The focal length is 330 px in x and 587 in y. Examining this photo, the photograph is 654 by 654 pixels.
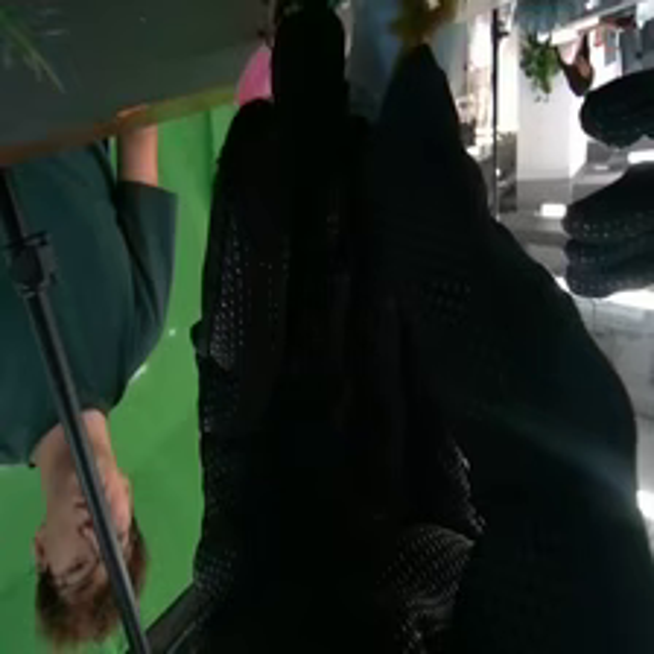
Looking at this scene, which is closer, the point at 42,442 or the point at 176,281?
the point at 42,442

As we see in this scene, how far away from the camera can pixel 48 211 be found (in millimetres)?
593

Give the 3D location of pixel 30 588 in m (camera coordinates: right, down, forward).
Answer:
(-0.992, 0.491, 1.087)

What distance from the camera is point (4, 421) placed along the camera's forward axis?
0.64 m

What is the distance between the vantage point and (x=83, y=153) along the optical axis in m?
0.64

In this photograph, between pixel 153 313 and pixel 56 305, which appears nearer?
pixel 56 305

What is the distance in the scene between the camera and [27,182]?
567 millimetres

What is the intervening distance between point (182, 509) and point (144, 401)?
0.33 meters

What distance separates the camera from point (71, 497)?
680 millimetres

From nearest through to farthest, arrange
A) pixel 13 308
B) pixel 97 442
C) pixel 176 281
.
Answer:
pixel 13 308 < pixel 97 442 < pixel 176 281

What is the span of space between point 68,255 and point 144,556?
0.45 m

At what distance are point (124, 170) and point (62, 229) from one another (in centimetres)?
15.5

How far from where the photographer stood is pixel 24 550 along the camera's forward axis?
107.1 cm

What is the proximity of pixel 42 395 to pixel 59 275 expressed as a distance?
148mm

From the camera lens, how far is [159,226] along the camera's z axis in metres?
0.78

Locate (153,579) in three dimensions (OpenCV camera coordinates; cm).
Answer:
(-71.0, 57.6, 131.5)

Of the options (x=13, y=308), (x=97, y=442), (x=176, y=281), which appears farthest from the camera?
(x=176, y=281)

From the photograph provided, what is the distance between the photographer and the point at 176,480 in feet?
4.36

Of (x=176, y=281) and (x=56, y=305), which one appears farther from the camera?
(x=176, y=281)

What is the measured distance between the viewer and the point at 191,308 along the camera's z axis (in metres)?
1.27

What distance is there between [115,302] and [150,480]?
0.68 metres

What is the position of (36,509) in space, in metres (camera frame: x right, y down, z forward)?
(-0.973, 0.345, 1.085)

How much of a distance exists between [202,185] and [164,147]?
0.15 m
